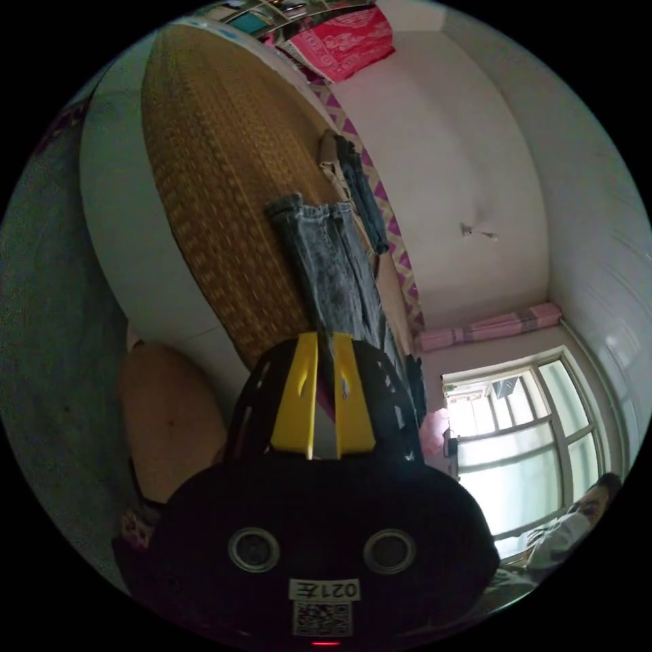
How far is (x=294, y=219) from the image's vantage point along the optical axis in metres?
0.222

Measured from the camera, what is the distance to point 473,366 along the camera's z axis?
1.881 metres

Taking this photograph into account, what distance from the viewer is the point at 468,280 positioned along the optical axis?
191.3cm

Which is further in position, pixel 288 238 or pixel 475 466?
pixel 475 466

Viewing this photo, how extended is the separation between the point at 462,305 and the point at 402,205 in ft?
4.779

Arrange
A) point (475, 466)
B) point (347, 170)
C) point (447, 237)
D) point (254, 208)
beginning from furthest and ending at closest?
point (447, 237)
point (475, 466)
point (347, 170)
point (254, 208)

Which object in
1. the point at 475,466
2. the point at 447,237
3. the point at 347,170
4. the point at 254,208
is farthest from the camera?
the point at 447,237

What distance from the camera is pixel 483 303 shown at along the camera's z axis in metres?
2.007

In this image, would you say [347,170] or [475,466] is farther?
[475,466]

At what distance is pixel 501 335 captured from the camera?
1.860 metres

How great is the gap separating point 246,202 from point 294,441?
25.0 centimetres

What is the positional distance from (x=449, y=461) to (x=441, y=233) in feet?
7.615

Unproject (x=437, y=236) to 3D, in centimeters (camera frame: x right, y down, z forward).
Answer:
(116.7, -103.7, 175.6)

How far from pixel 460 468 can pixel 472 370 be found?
109.6 centimetres

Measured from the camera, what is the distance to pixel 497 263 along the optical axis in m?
1.675

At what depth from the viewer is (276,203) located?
0.215 m

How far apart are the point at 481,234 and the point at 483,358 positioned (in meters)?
1.440

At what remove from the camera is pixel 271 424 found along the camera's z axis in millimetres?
67

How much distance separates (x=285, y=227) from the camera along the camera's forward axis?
0.224 m

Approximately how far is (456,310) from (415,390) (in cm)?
177.5

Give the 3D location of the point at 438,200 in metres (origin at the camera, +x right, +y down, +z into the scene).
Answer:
(1.118, -1.361, 1.515)

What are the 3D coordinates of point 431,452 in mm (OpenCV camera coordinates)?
(795, 954, 1204)

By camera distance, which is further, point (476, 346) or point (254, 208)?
point (476, 346)
